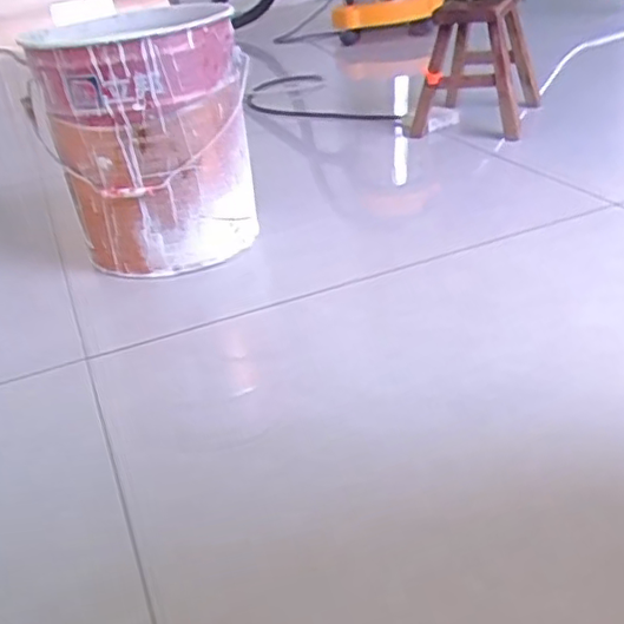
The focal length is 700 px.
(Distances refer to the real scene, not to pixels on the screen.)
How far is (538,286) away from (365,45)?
190.1 cm

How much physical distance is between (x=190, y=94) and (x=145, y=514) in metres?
0.560

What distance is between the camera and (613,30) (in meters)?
2.516

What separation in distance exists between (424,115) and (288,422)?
97.1cm

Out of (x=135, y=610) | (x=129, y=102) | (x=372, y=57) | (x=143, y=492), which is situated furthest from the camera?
(x=372, y=57)

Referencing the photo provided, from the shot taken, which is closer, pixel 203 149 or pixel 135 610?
pixel 135 610

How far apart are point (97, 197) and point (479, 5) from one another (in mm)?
842

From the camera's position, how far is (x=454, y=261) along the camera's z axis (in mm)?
966

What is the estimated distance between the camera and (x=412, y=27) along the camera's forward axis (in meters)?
2.577

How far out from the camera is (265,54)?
9.205 ft

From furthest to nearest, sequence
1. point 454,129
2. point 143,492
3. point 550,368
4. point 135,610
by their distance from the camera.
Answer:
point 454,129 → point 550,368 → point 143,492 → point 135,610

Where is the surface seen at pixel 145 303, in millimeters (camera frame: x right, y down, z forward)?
(-234, -11, 983)

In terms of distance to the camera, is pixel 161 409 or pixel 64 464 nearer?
pixel 64 464

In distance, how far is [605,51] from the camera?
241.8 centimetres

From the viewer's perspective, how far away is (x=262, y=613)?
1.634 ft

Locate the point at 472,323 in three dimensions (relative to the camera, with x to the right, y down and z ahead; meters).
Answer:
(0.190, 0.014, 0.829)

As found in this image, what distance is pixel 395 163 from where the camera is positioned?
9.234 feet

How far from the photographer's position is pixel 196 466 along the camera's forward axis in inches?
25.86

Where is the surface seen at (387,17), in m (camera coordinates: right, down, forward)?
(0.278, -1.087, 2.609)

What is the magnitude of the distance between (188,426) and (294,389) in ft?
0.395

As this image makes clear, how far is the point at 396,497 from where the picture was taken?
598 mm

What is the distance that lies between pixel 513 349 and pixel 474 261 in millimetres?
231

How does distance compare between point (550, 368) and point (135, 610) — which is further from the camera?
point (550, 368)
